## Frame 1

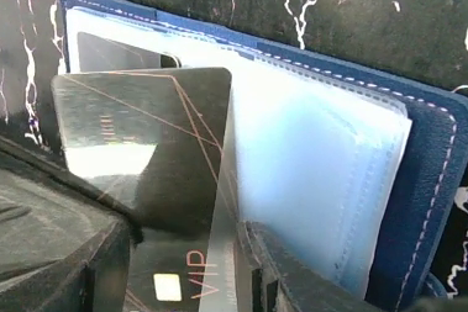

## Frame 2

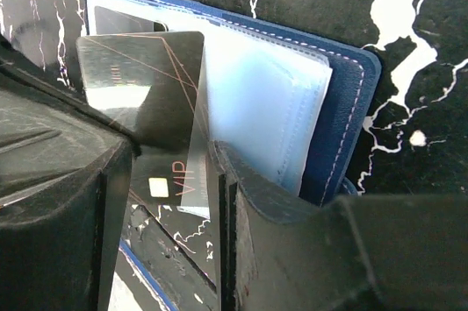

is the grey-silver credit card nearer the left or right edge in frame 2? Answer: left
